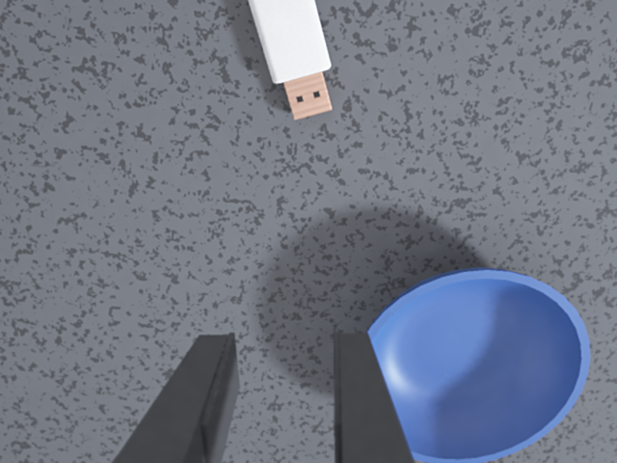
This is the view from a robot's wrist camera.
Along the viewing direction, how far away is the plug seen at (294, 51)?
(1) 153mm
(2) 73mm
(1) 153mm
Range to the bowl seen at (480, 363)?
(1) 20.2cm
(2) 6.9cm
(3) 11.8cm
(1) 20.2cm
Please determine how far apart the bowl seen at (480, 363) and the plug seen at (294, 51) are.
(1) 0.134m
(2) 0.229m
(1) 0.134m
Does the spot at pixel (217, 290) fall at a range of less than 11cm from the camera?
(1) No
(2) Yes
(1) No
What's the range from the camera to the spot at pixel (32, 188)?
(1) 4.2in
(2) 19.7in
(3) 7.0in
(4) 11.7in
(3) 7.0in
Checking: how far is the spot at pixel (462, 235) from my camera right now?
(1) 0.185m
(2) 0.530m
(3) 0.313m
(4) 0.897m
(1) 0.185m
